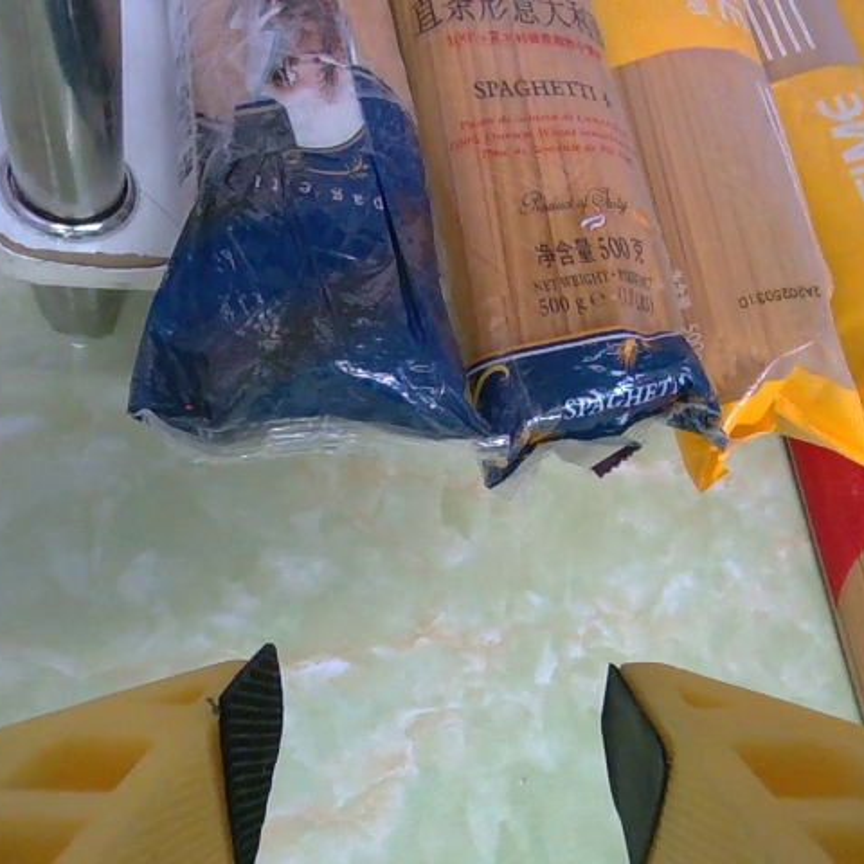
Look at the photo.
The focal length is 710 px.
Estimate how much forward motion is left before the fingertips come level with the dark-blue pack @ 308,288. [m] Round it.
0.08
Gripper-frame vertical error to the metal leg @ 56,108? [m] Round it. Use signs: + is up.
0.06
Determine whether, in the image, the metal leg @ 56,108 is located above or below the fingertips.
Above
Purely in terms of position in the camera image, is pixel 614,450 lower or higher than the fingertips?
Higher
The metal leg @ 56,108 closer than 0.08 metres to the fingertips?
No
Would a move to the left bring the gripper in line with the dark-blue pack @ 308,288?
Yes
